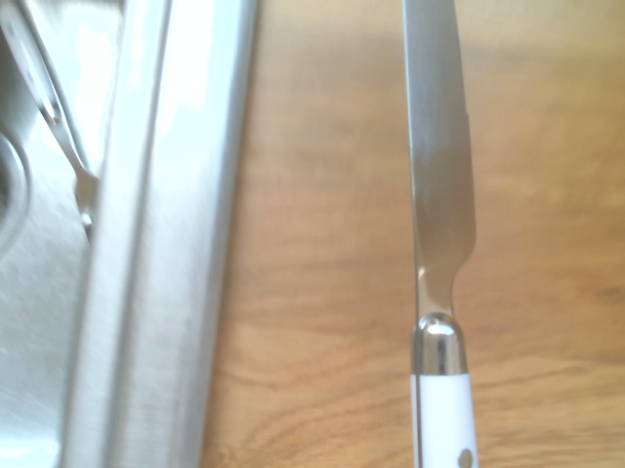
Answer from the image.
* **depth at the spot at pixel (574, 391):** 0.186 meters.
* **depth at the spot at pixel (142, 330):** 0.178 meters.
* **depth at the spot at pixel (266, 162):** 0.193 meters.
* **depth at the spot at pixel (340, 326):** 0.189 meters.
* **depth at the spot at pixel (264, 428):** 0.186 meters.
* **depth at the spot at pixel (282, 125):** 0.195 meters.
